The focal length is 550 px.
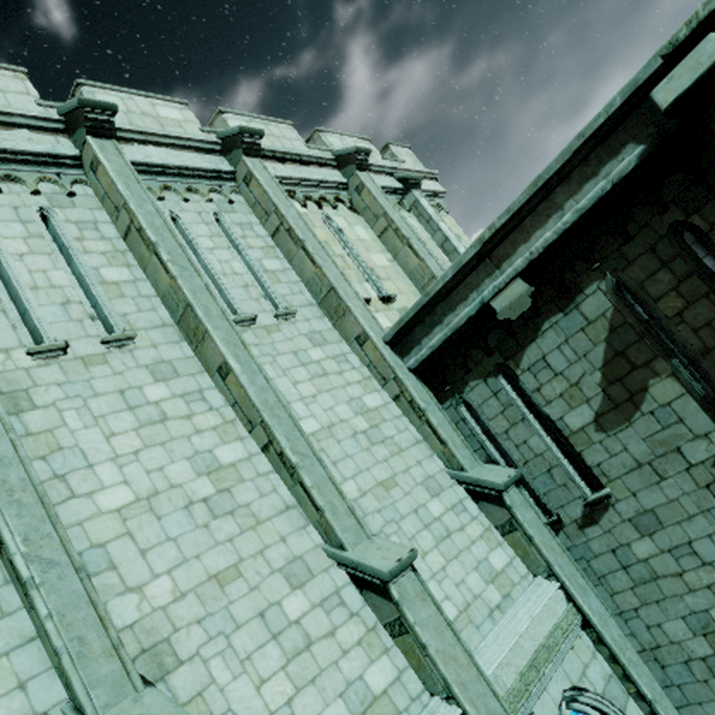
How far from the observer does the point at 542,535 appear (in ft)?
28.9

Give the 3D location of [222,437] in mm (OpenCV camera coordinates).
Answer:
(-1826, 1087, 7177)

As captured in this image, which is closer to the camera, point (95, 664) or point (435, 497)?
point (95, 664)

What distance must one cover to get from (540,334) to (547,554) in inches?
134

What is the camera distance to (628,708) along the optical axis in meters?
7.86

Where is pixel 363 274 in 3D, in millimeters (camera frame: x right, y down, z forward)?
(78, -1754, 12341)

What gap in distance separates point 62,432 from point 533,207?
6884 mm

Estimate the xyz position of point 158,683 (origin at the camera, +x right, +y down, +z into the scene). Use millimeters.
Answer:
(-1868, 3062, 4713)

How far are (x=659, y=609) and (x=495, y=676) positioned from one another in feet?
10.2

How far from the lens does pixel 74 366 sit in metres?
6.63

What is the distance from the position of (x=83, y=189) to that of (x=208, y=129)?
12.4ft

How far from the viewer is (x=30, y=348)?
20.7 feet

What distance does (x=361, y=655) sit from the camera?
608 cm

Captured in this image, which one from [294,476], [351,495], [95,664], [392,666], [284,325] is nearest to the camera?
[95,664]

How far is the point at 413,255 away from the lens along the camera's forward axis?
528 inches

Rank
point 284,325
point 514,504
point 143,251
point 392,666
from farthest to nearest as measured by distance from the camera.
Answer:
1. point 284,325
2. point 514,504
3. point 143,251
4. point 392,666

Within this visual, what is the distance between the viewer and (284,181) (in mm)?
12463

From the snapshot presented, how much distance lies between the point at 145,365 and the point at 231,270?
297 centimetres

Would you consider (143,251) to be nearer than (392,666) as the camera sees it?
No

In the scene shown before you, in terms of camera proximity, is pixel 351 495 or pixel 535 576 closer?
pixel 351 495

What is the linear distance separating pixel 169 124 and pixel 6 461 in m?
8.18

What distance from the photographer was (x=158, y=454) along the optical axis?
6447 mm

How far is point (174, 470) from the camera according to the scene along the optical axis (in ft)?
21.0
